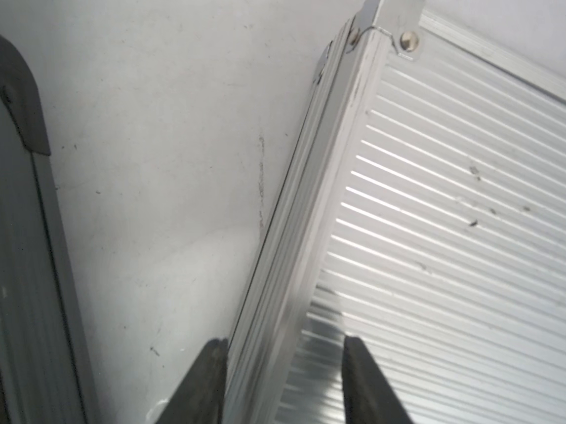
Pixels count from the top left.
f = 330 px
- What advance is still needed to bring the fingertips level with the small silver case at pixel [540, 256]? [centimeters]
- 3.4 centimeters
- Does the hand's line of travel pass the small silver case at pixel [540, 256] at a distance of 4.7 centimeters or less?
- no
